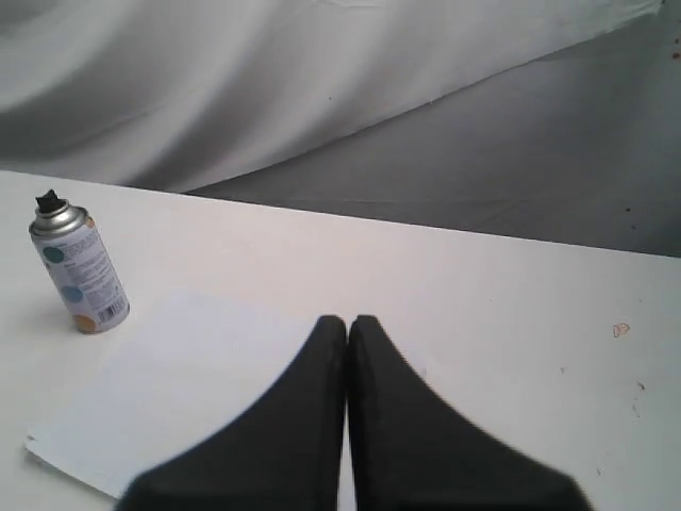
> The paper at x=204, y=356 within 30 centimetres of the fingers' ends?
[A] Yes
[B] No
B
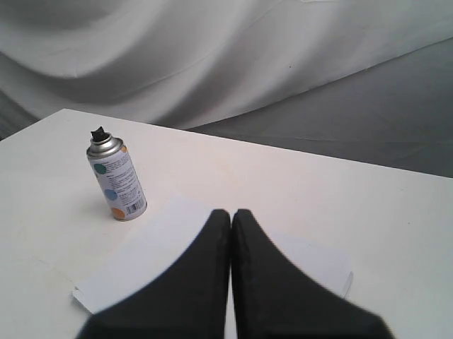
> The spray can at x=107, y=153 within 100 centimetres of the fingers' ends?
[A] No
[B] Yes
B
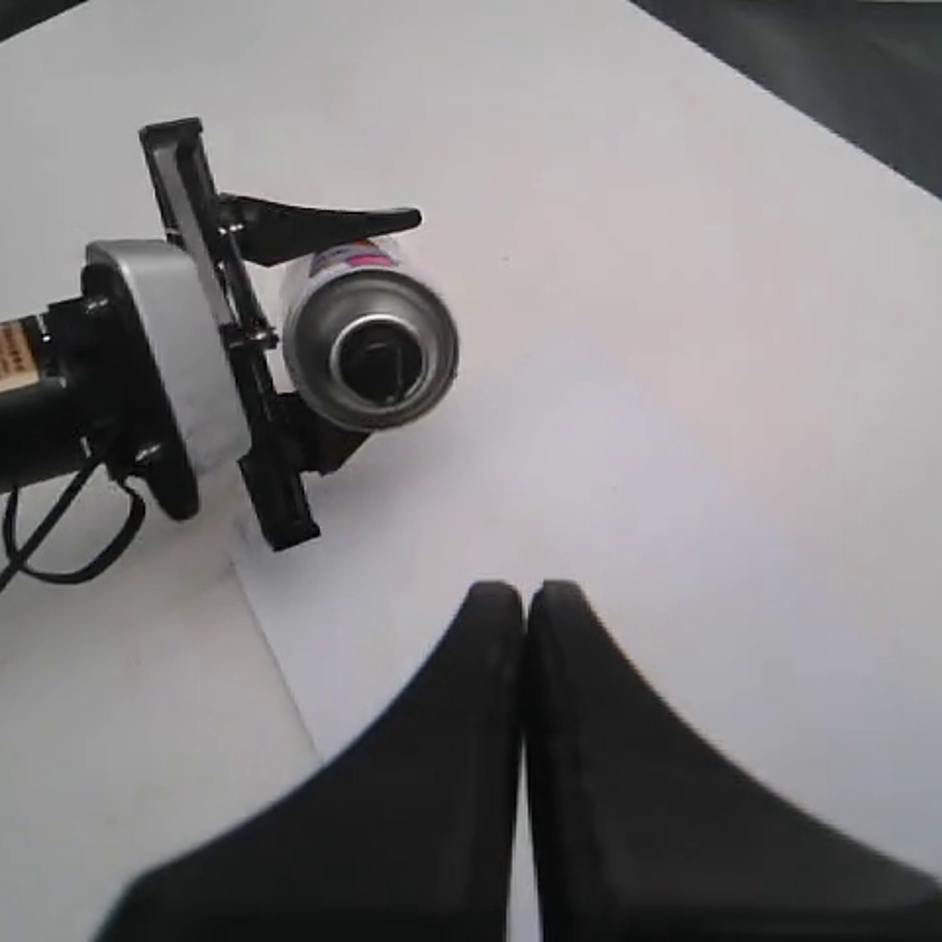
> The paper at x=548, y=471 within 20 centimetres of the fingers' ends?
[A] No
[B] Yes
A
